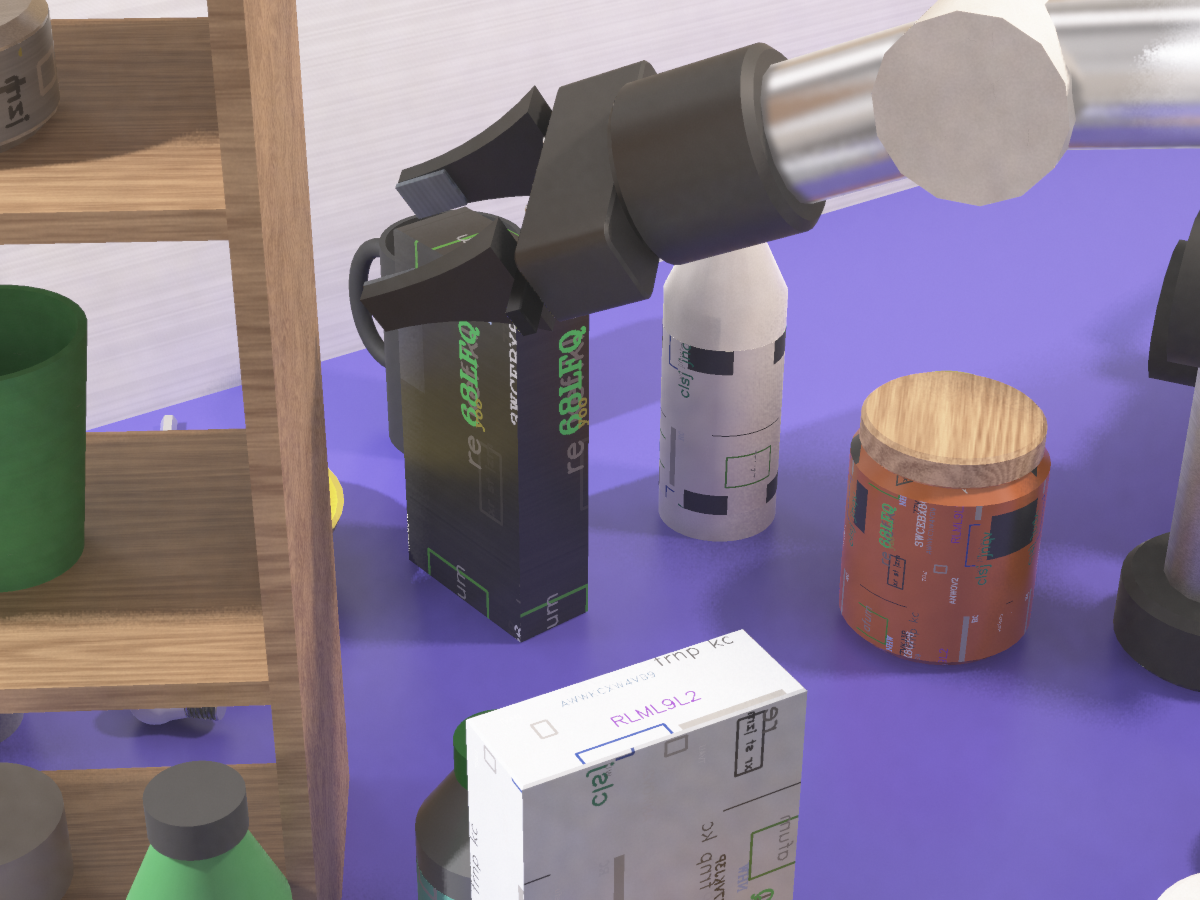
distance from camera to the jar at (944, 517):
88 cm
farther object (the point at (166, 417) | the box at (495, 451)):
The point at (166, 417)
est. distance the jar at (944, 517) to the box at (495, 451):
19 cm
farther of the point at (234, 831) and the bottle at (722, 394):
The bottle at (722, 394)
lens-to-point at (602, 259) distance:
67 cm
